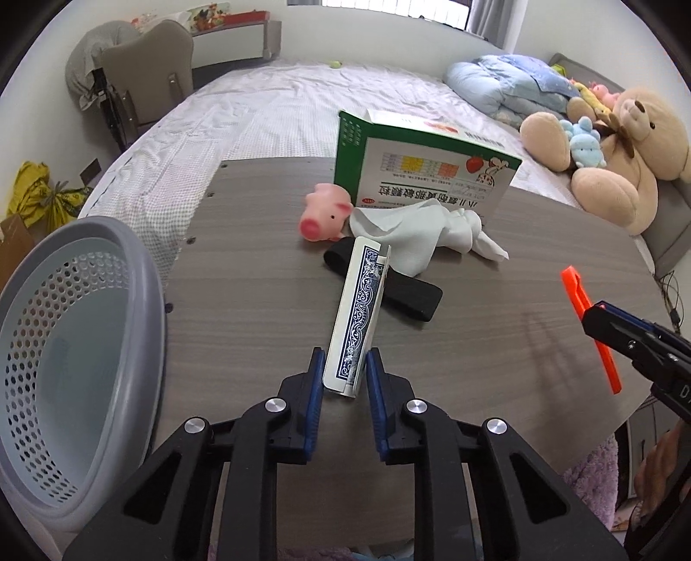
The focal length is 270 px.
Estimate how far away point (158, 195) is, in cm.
33.3
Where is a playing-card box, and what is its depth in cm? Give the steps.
Location: (357, 314)
Edges: (337, 312), (376, 322)
Size in the image = √((376 − 337)² + (322 − 312)²) = 40 px
Real size ≈ 2.0 cm
Depth = focal length × real size ÷ size in the image = 270 × 2.0 ÷ 40 = 13.5 cm
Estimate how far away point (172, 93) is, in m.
0.70
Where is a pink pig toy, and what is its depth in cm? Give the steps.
Location: (325, 211)
Edges: (305, 208), (347, 219)
Size in the image = √((347 − 305)² + (219 − 208)²) = 43 px
Real size ≈ 2.8 cm
Depth = focal length × real size ÷ size in the image = 270 × 2.8 ÷ 43 = 17.6 cm
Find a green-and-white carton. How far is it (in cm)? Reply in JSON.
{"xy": [427, 173], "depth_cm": 17.6}
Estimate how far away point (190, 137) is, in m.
0.45
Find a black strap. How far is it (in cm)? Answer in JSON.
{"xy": [400, 289], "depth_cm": 15.3}
